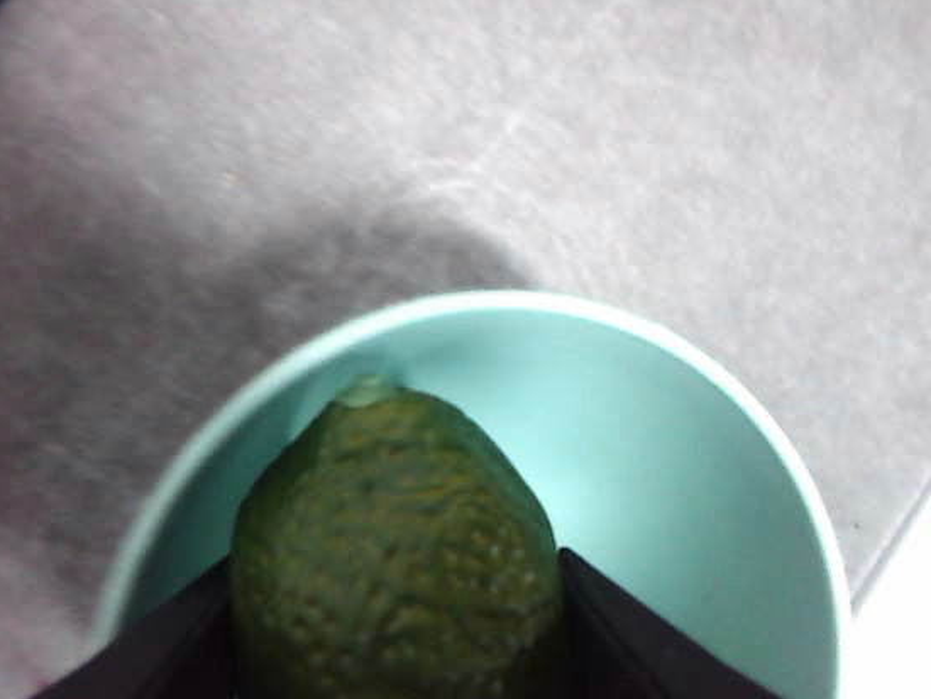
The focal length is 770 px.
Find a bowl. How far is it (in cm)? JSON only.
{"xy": [657, 467], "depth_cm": 15.5}
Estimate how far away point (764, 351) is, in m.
0.194
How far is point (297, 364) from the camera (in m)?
0.132
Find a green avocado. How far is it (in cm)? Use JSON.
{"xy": [402, 650], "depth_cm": 8.5}
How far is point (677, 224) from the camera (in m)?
0.190
